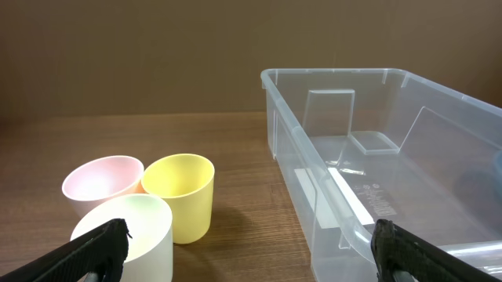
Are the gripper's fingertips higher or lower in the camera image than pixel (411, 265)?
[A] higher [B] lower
A
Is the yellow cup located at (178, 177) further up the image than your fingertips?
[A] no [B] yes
B
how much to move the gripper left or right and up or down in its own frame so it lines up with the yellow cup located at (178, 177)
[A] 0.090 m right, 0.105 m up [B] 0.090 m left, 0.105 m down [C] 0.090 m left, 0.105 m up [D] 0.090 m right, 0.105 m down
B
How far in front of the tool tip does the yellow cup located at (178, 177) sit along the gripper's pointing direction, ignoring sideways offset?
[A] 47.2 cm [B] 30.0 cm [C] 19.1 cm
C
